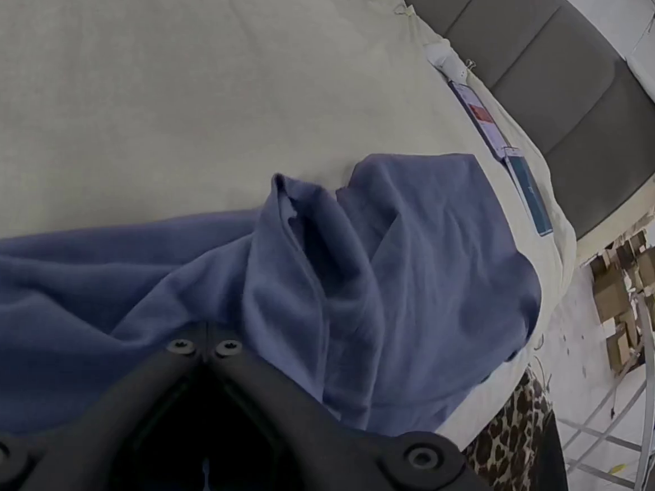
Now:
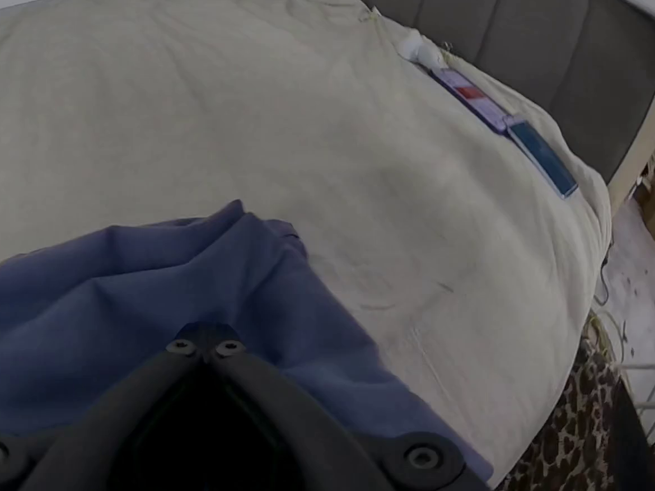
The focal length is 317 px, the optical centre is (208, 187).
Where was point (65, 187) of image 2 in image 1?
[113, 91]
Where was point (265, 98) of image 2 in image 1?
[309, 58]
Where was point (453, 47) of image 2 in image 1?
[475, 68]
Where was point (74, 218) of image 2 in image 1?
[121, 125]
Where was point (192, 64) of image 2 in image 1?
[243, 4]
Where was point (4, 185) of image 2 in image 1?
[41, 76]
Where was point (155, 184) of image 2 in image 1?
[208, 111]
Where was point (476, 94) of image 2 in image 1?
[485, 117]
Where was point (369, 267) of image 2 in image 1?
hidden
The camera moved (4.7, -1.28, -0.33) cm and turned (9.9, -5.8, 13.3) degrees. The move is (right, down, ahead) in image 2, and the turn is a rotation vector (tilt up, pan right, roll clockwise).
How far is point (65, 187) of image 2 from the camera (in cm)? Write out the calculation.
Match in image 1: (113, 91)
Lens distortion: too large to triangulate
Depth by eye ≈ 19.5 cm
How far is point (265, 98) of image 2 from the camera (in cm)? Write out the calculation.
Match in image 1: (309, 58)
Lens distortion: too large to triangulate
Depth by eye ≈ 29.2 cm
